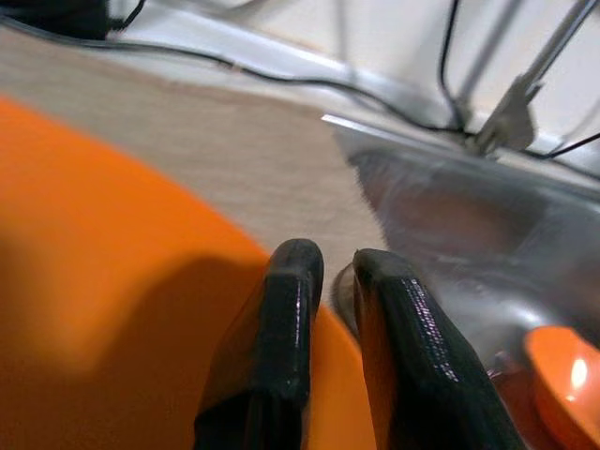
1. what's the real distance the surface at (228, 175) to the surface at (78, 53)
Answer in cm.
16.9 cm.
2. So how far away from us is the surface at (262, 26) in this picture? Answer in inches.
15.4 in.
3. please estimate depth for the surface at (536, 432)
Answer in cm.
39.3 cm.
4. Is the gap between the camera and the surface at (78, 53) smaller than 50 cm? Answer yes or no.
Yes.
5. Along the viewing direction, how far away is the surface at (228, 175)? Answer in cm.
21.3 cm.
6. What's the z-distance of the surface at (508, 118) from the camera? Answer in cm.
41.0 cm.
